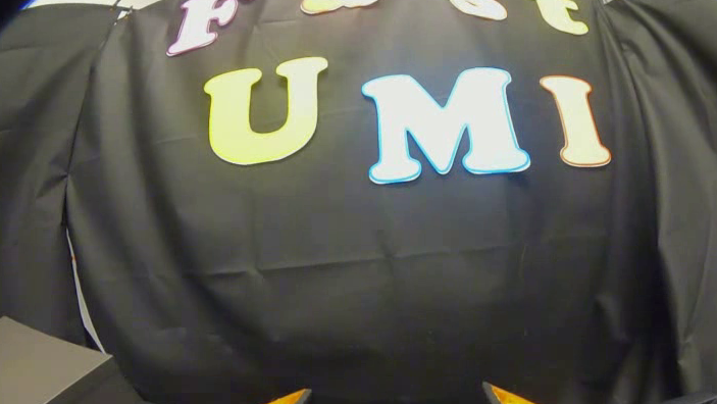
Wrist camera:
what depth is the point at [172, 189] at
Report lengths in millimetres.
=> 776 millimetres
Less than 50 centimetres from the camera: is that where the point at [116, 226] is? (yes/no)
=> no
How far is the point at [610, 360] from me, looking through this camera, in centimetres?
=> 66.1 centimetres
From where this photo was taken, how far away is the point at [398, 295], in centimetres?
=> 70.6 centimetres
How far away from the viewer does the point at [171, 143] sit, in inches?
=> 31.0 inches
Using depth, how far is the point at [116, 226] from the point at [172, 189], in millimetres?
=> 210 millimetres
